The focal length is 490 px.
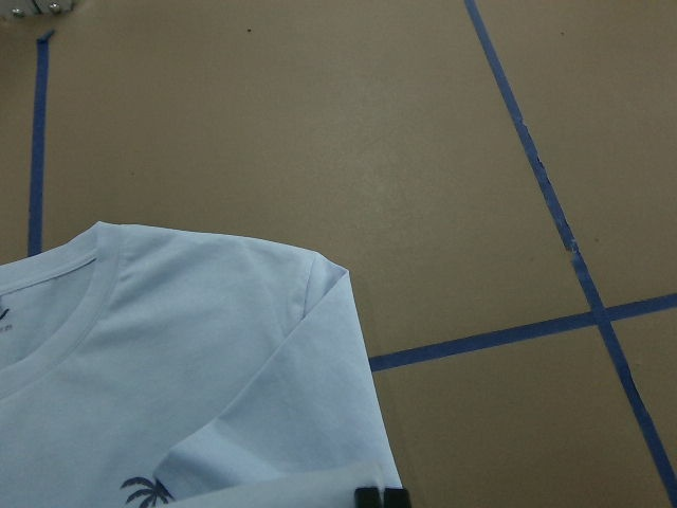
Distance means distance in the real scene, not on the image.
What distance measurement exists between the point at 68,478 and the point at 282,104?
318 millimetres

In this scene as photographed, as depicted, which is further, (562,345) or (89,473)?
(562,345)

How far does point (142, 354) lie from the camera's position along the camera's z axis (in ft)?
1.099

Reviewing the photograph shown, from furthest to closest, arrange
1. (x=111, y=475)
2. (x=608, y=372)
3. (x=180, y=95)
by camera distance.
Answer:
(x=180, y=95), (x=608, y=372), (x=111, y=475)

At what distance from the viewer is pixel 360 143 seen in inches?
16.11

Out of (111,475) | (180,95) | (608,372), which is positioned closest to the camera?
(111,475)

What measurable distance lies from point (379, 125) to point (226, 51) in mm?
159

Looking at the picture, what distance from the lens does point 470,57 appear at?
0.450 metres

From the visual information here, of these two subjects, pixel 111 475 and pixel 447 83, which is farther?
pixel 447 83

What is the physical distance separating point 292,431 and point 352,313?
8.7 centimetres

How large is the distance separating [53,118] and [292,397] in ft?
1.022

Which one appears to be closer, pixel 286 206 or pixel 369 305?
pixel 369 305

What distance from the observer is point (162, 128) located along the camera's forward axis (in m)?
0.411

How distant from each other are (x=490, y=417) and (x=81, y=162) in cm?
36.6

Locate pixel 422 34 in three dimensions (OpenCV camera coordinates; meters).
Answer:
(0.078, -0.205, 0.460)

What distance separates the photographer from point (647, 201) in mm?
392

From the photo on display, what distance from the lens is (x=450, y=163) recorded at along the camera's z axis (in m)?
0.403

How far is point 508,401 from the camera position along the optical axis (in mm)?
328

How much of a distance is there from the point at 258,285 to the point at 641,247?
0.962ft

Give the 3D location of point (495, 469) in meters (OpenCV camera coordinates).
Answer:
(0.099, 0.138, 0.312)

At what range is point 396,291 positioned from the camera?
0.358 meters

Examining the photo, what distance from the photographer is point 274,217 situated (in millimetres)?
380

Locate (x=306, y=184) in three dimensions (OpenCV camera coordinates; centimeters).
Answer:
(-2.7, -5.4, 39.2)
